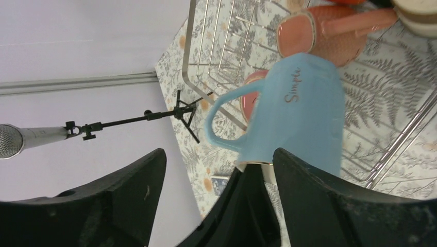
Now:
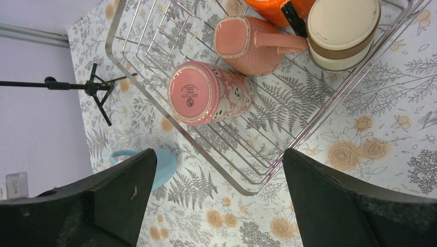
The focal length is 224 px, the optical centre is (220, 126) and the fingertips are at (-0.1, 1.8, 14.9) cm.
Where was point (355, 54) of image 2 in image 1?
out of view
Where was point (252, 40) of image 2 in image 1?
[320, 32]
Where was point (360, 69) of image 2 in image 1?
out of view
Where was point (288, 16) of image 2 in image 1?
out of view
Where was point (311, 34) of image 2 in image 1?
[397, 3]
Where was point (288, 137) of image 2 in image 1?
[391, 132]
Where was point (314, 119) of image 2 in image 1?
[426, 104]
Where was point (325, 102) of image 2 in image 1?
out of view
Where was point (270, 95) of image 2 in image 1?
[357, 86]
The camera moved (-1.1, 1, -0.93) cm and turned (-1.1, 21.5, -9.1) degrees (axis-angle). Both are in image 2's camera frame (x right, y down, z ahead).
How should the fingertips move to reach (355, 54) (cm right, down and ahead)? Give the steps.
Match in image 1: out of view, so can't triangulate
Depth ≈ 24.6 cm
Right of the camera ≈ 15.1 cm
Down from the camera ≈ -8.0 cm
From the fingertips = (right, down, depth) - fingertips = (15.1, -8.0, 24.6) - (-0.1, 1.8, 14.9) = (15.2, -9.8, 9.7) cm
Would closing now pinch that exact spot? no
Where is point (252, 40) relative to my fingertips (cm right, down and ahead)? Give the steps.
Match in image 1: (320, 32)
Lens distortion: small
Corrected for the turn = (320, 32) rotated by (1.1, -21.5, 9.1) degrees = (243, 45)
Shift in x = 243 - 252 = -9 px, too small to triangulate
Depth ≈ 26.2 cm
Right of the camera = (x - centre x) · depth / focal length = (252 - 220) · 26.2 / 224 = 3.7 cm
Down from the camera = (y - centre y) · depth / focal length = (40 - 126) · 26.2 / 224 = -10.1 cm
From the fingertips = (right, down, depth) - fingertips = (3.7, -10.1, 26.2) - (-0.1, 1.8, 14.9) = (3.8, -11.9, 11.3) cm
Would closing now pinch that exact spot? no
